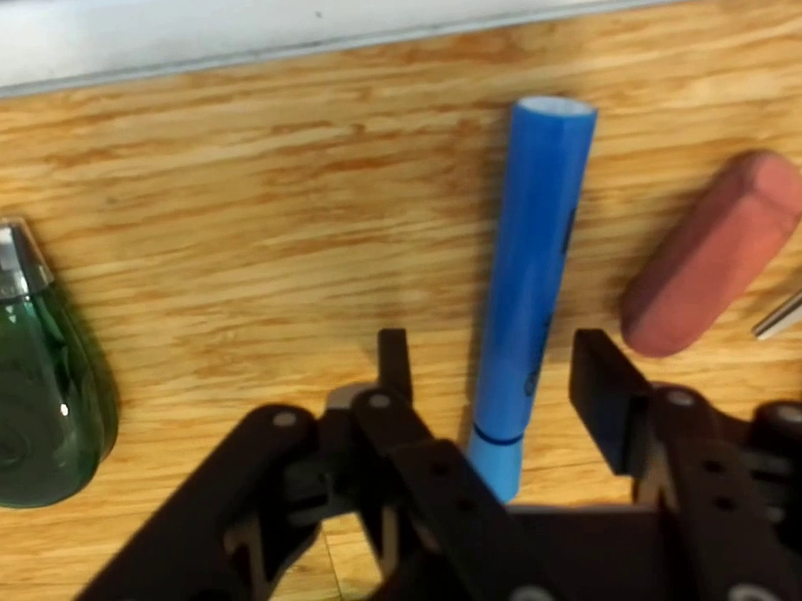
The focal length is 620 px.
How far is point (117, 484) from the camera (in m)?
0.202
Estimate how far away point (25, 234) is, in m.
0.154
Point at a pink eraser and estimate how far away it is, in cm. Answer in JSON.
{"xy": [717, 255], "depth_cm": 14.9}
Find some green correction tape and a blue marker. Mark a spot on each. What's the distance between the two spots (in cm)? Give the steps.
Green correction tape: at (12, 406), depth ≈ 16.1 cm
Blue marker: at (534, 271), depth ≈ 14.5 cm
Offset across the image ≈ 13.6 cm
Depth offset = 16.1 − 14.5 = 1.6 cm
Total distance = √(offset across the image² + depth offset²) = √(13.6² + 1.6²) = 13.7 cm
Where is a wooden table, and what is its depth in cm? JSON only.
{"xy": [239, 331], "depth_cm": 17.2}
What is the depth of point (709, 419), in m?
0.119
